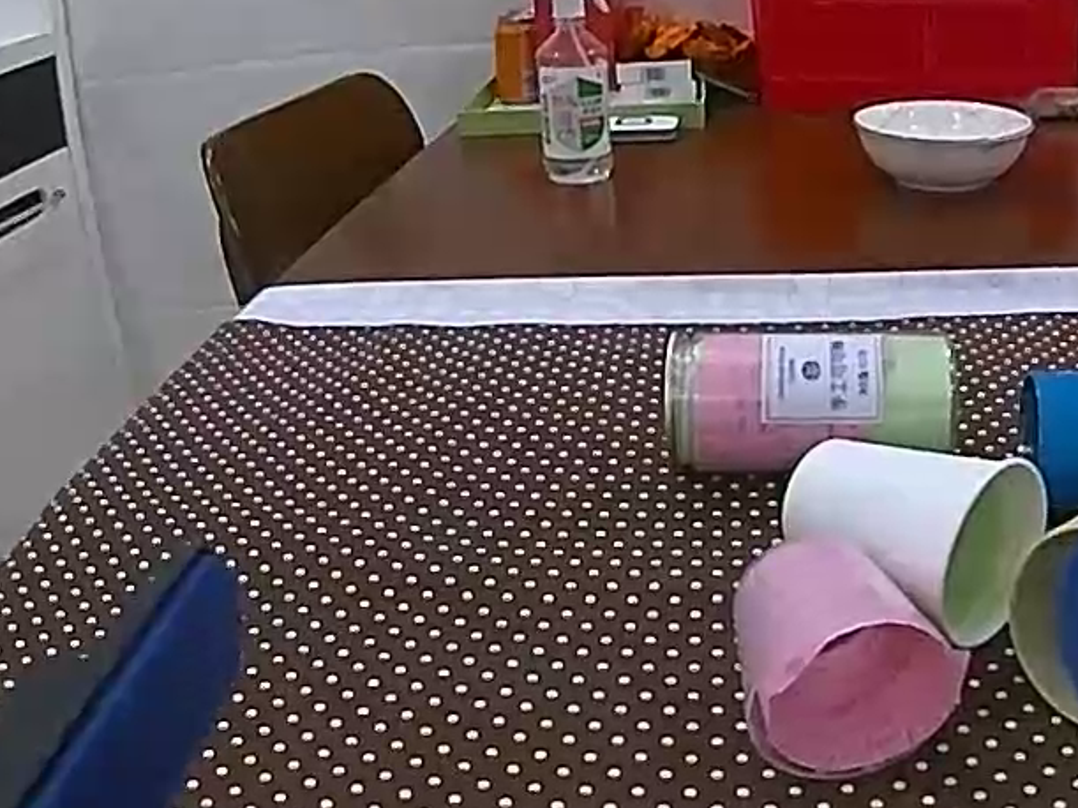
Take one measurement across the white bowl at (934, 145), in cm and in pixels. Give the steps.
Physical span ≈ 14.8 cm
Edges: (863, 145), (1025, 145)
Span in pixels = 1025 - 863 = 162 px
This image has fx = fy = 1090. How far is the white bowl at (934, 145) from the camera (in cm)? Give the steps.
Depth = focal length × physical span / span in pixels = 1090 × 14.8 / 162 = 99.6 cm
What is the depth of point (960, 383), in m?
0.591
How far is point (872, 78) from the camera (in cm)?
130.2
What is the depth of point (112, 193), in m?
1.628
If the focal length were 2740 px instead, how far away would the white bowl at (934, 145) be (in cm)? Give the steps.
Depth = focal length × physical span / span in pixels = 2740 × 14.8 / 162 = 250.3 cm
